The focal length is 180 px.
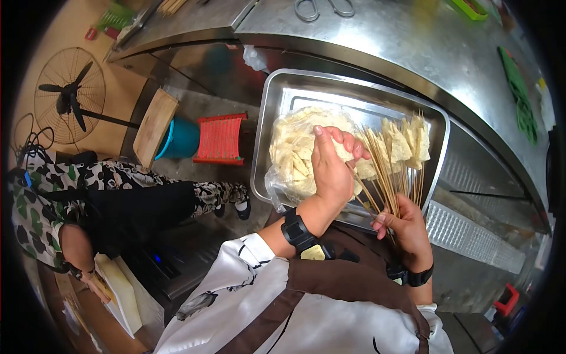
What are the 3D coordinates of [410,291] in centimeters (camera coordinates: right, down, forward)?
(25.1, 24.0, 23.5)

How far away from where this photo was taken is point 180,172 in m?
1.283

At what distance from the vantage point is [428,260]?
0.215 m

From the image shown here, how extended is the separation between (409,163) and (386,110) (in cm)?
11.8

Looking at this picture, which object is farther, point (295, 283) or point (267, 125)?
point (267, 125)

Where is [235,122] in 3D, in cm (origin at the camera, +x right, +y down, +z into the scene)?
(-23.1, -22.8, 81.7)

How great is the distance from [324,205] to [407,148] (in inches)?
7.21

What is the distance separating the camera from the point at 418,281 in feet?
0.730

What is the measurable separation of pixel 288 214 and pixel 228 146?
0.642 m

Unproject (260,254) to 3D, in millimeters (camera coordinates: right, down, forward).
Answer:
(-38, 128, 259)

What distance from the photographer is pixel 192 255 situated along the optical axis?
0.667 m

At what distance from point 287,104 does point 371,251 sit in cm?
35.0

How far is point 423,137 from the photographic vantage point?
9.78 inches

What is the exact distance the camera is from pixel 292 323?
129 mm

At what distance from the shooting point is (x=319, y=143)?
0.250 metres

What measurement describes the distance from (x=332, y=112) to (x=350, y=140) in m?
0.126

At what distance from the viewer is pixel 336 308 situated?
0.512 feet

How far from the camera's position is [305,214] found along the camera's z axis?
25.9cm

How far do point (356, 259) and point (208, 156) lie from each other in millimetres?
818
